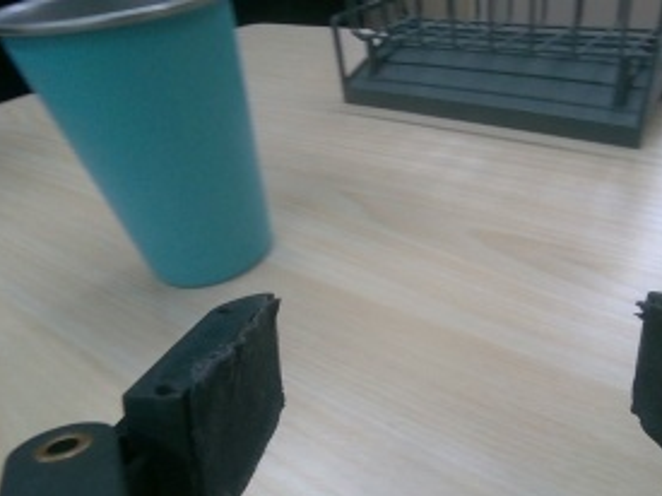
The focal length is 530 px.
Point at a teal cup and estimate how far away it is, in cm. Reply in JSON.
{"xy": [128, 66], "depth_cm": 17.1}
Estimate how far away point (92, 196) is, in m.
0.325
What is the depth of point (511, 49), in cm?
37.6
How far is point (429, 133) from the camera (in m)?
0.353
